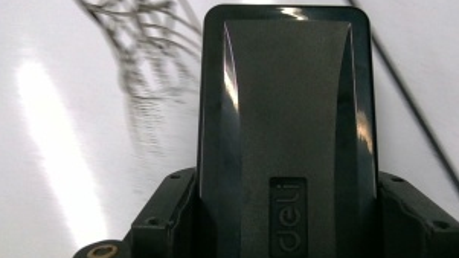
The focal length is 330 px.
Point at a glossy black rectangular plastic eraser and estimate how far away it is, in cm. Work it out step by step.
Position in the image: (284, 174)
Edge pixels: (199, 177), (375, 177)
Size in the image = 375 - 199 = 176 px
True size ~ 4.3 cm
Depth = focal length * true size / size in the image = 330 * 4.3 / 176 = 8.1 cm
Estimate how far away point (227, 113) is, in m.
0.083
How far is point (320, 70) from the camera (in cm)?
8.4
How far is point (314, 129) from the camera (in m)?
0.082
